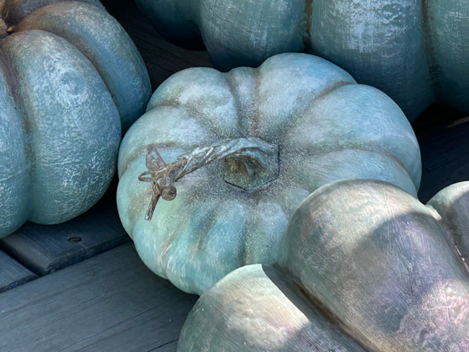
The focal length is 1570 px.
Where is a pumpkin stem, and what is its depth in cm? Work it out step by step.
Pixel: (235, 155)
Edges: (139, 178), (279, 155)
Size in the image = √((279 - 139)² + (178 - 155)²) = 142 px
Actual size ≈ 9.6 cm
Depth = focal length · actual size / size in the image = 1570 · 9.6 / 142 = 106.1 cm
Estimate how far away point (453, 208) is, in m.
0.988
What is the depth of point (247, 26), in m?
1.219
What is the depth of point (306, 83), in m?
1.145
